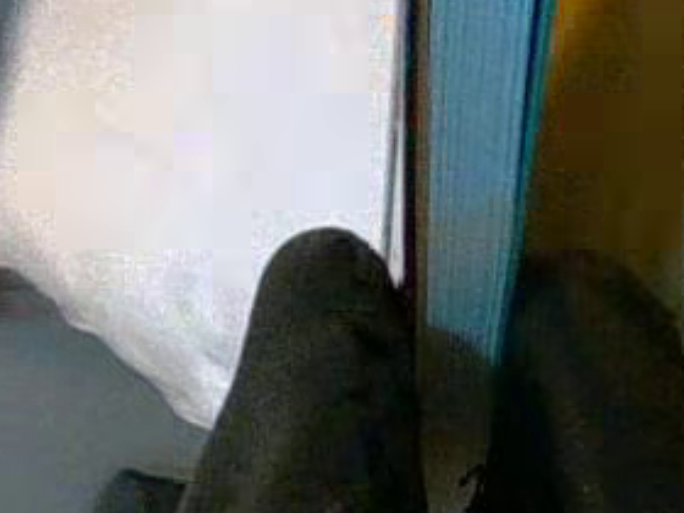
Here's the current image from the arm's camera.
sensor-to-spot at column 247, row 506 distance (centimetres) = 6
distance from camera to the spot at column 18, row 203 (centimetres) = 89
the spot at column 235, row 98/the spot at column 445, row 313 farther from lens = spot at column 235, row 98
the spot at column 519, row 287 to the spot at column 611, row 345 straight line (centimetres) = 1
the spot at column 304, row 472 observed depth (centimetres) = 6
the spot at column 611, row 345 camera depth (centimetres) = 7
